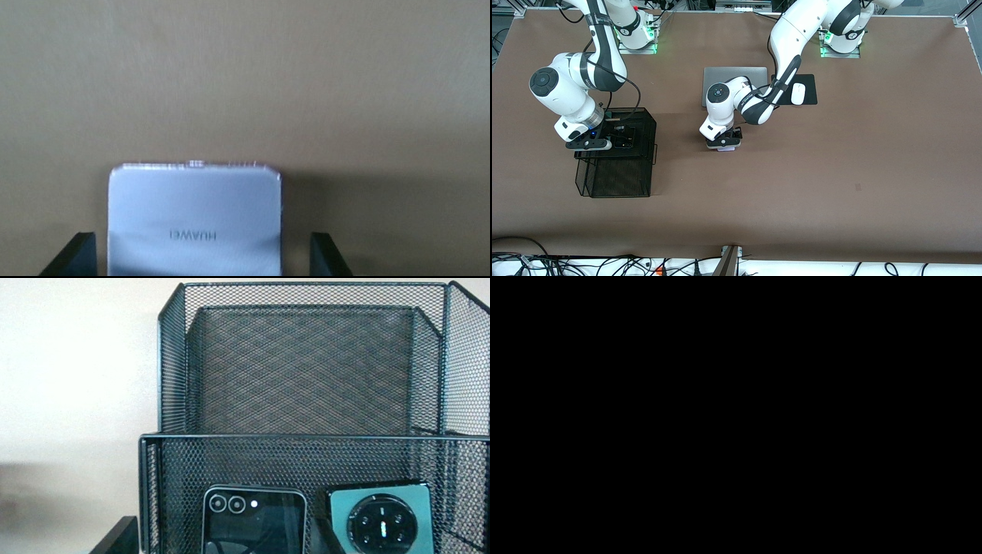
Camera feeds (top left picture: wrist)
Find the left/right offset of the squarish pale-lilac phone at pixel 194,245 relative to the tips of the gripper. Left 0.3 centimetres
